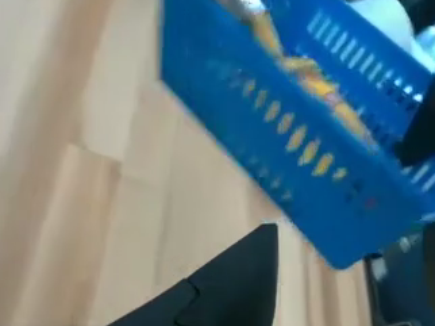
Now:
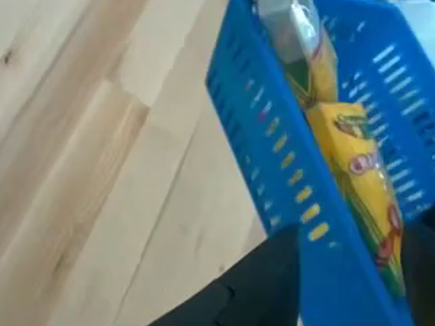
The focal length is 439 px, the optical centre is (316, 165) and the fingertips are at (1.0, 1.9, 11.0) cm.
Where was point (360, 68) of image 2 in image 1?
[299, 41]
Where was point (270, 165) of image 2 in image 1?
[255, 127]
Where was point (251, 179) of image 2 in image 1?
[241, 154]
